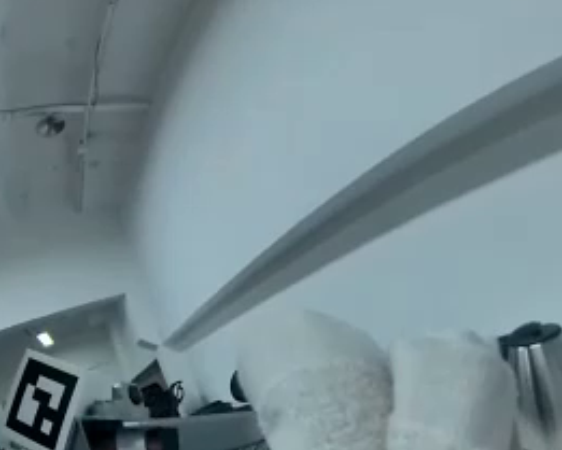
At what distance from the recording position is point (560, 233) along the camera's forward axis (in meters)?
0.626

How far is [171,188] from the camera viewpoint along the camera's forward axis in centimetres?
231.8

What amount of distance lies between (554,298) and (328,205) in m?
0.782

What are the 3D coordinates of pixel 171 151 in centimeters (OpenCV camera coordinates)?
(-71.6, -48.5, 227.0)

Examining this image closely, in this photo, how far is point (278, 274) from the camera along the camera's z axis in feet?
5.392

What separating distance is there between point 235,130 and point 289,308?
0.870 metres

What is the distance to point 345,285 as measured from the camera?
127.3cm

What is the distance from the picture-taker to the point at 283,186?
1301 mm

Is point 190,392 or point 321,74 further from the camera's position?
point 190,392

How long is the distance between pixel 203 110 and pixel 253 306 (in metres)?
1.097

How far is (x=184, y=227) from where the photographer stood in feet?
7.180

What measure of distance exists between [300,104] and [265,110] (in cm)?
21.8

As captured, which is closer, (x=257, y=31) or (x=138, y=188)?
(x=257, y=31)

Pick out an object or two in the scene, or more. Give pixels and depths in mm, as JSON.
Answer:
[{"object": "kettle", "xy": [556, 395], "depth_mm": 302}]

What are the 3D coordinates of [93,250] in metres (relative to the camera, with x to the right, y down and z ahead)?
(-1.969, 0.181, 3.472)

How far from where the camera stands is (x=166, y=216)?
8.024 feet

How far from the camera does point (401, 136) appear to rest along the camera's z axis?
853 mm

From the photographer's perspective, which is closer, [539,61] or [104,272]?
[539,61]
